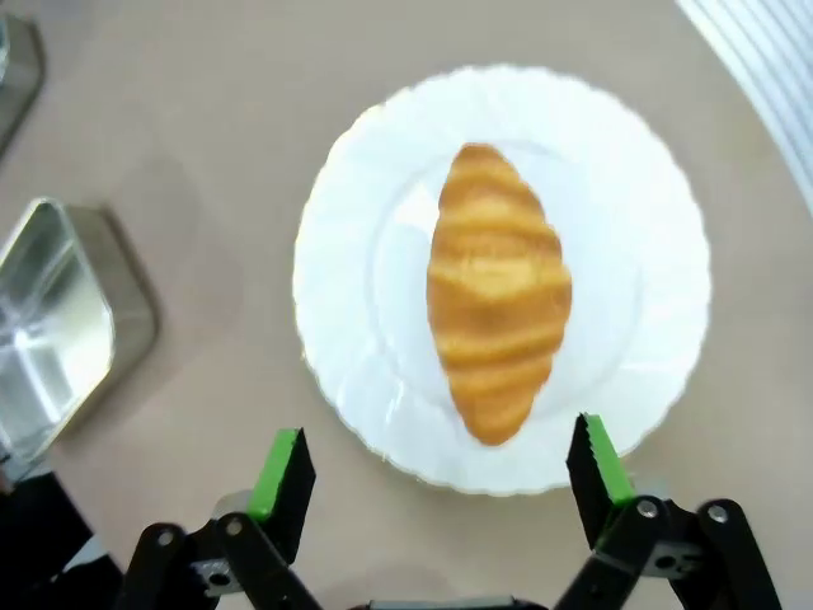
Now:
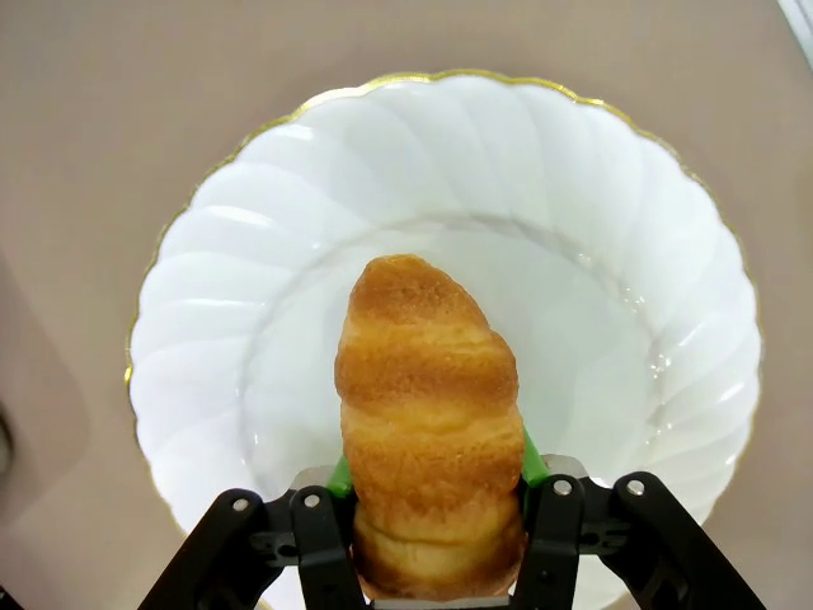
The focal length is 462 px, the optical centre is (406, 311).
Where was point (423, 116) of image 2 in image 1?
[478, 90]
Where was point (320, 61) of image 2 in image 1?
[422, 69]
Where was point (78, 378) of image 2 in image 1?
[242, 262]
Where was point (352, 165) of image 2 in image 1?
[442, 115]
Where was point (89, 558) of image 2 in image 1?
[202, 438]
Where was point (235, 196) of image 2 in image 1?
[379, 131]
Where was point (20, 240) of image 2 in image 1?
[211, 171]
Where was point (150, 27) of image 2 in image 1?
[318, 47]
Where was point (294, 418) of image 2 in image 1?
[403, 267]
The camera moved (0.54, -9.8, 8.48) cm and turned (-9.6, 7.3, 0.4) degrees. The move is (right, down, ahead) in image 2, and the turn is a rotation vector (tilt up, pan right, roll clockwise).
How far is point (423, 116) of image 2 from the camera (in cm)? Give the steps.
In image 1: (478, 90)
Lens distortion: too large to triangulate
Depth by eye ≈ 11.4 cm
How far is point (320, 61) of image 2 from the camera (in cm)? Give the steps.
In image 1: (422, 69)
Lens distortion: too large to triangulate
Depth by eye ≈ 12.3 cm
